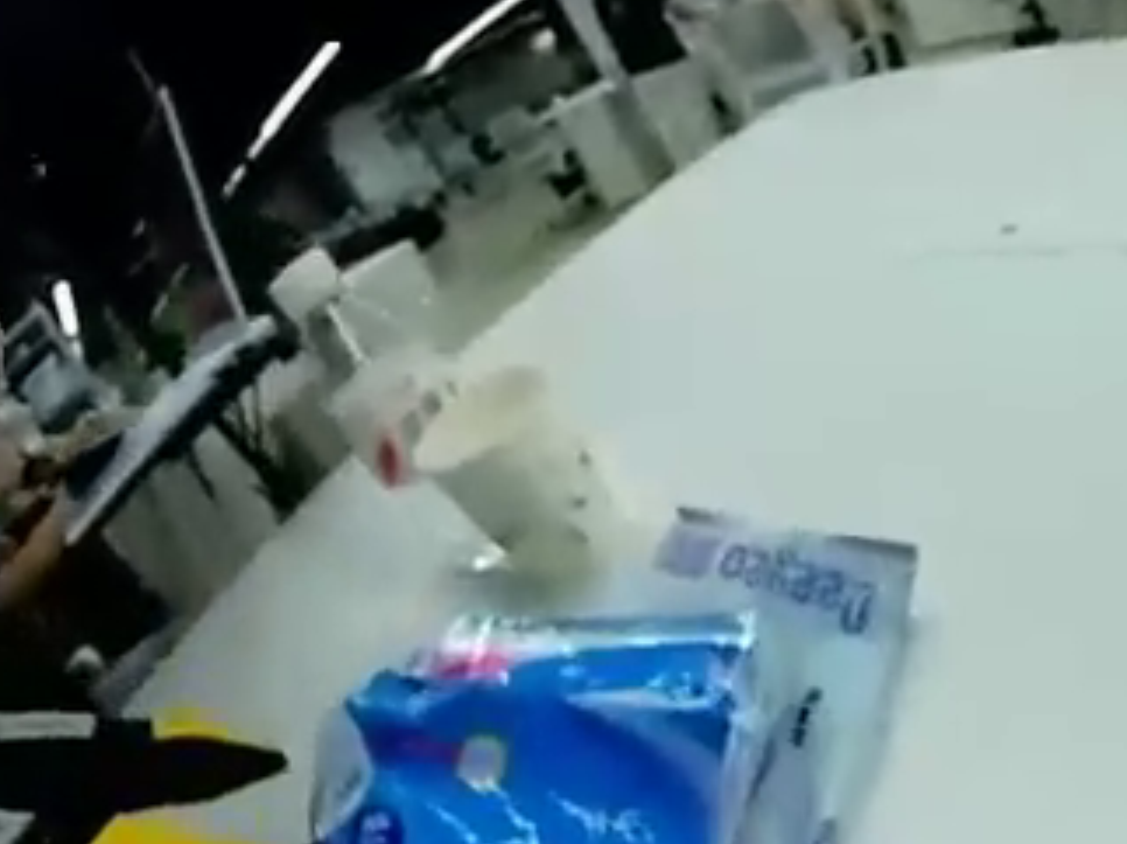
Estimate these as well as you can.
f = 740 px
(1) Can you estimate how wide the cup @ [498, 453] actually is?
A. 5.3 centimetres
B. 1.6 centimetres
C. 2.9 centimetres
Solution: A. 5.3 centimetres
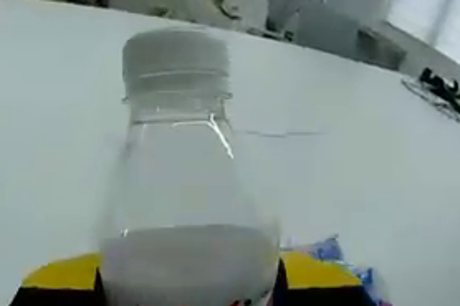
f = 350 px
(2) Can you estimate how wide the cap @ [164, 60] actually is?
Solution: 1.7 centimetres
